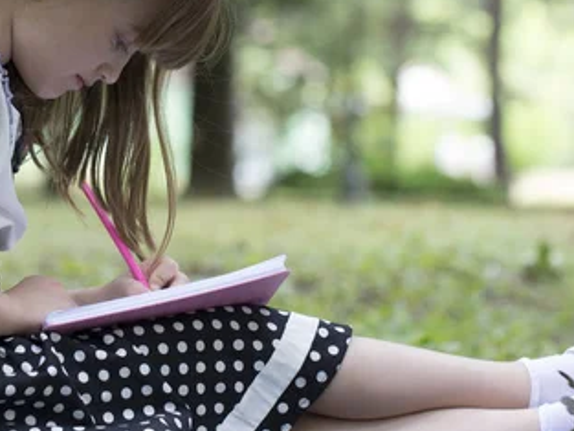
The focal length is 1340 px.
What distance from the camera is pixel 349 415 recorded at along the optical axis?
8.11 feet

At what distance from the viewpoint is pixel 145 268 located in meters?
2.56

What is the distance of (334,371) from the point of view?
7.83 feet

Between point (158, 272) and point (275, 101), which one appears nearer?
point (158, 272)

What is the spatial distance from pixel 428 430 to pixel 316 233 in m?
5.19

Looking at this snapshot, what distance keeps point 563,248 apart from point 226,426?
5.10 metres

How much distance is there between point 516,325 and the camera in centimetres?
431

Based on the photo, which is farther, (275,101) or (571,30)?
(571,30)

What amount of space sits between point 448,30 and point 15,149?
21710mm

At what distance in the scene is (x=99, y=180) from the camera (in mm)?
2734

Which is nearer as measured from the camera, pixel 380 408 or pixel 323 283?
pixel 380 408

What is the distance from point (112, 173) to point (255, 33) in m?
21.5

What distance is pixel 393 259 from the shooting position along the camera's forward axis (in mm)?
6161

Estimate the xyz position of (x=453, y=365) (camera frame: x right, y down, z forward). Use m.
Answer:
(0.31, 0.28, 2.47)

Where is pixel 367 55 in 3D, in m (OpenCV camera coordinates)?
(1.42, -2.80, 23.56)

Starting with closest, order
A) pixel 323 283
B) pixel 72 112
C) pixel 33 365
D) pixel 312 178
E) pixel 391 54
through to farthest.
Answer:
pixel 33 365 → pixel 72 112 → pixel 323 283 → pixel 312 178 → pixel 391 54

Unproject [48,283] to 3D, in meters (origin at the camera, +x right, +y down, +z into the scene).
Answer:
(-0.41, 0.12, 2.33)

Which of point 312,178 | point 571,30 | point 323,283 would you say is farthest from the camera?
point 571,30

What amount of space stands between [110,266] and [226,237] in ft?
5.18

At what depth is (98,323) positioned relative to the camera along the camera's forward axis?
2.25m

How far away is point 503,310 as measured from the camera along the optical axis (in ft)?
15.5

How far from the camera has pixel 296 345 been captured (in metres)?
2.38

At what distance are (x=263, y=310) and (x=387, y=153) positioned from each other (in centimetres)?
1718
